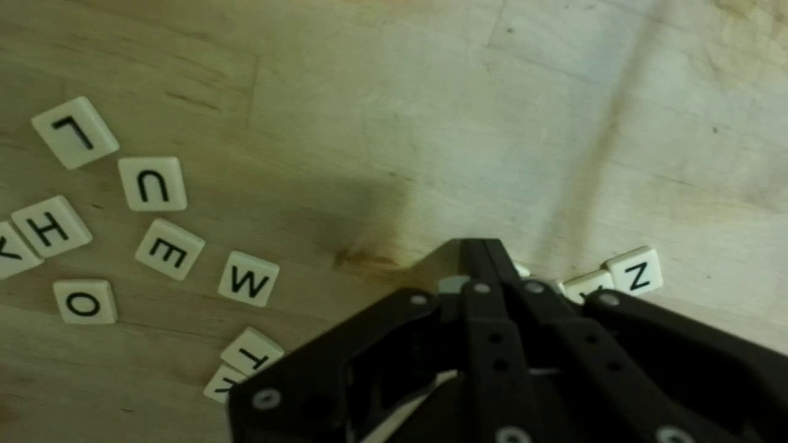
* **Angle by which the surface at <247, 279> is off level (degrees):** 1°
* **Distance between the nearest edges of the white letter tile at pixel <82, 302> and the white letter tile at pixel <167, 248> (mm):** 17 millimetres
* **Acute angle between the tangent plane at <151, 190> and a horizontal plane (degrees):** 2°
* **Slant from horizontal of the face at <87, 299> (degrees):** 2°
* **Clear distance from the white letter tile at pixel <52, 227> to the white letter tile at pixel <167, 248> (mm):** 15 millimetres
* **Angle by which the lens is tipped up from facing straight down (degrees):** 24°
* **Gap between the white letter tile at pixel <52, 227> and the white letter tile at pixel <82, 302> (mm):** 12 millimetres
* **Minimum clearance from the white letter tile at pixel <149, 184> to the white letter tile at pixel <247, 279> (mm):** 23 millimetres
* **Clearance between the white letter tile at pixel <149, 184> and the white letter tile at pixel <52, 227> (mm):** 20 millimetres
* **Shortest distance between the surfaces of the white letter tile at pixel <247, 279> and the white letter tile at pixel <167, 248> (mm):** 10 millimetres
